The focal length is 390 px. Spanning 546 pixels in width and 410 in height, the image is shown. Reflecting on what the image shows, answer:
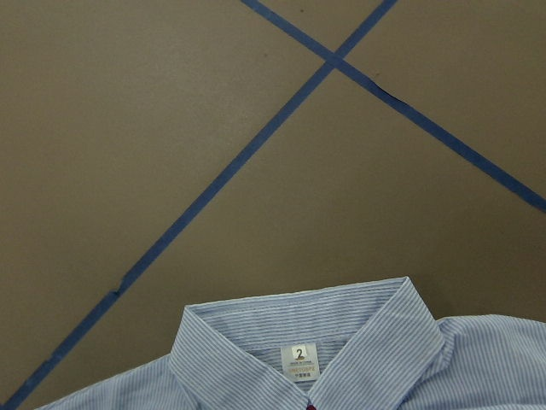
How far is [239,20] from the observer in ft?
1.207

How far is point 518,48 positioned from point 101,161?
1.189ft

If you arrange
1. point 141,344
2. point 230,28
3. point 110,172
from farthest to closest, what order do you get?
point 230,28, point 110,172, point 141,344

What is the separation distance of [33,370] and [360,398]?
0.812 feet

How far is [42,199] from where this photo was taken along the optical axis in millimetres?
345

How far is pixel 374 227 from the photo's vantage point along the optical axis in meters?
0.299

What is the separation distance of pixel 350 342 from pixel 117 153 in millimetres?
248

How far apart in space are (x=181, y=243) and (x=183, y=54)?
179 mm

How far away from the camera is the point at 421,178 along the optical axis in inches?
11.94

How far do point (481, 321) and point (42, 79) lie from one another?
433 mm

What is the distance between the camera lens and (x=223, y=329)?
0.293 meters

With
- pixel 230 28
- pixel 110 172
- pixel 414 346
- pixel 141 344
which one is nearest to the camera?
pixel 414 346

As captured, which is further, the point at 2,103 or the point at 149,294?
the point at 2,103

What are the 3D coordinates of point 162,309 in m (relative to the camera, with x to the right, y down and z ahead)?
(-0.086, 0.081, 0.303)

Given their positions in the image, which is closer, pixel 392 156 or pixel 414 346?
pixel 414 346

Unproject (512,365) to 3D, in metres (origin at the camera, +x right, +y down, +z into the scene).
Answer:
(0.157, 0.106, 0.259)

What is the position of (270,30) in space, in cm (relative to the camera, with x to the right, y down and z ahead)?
(-0.4, -15.8, 36.0)

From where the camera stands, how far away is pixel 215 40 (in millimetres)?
366

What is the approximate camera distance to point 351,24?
34.9cm

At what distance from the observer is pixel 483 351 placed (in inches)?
10.46

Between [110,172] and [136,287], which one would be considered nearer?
[136,287]

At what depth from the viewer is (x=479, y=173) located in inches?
11.72

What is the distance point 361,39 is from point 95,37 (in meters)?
0.256
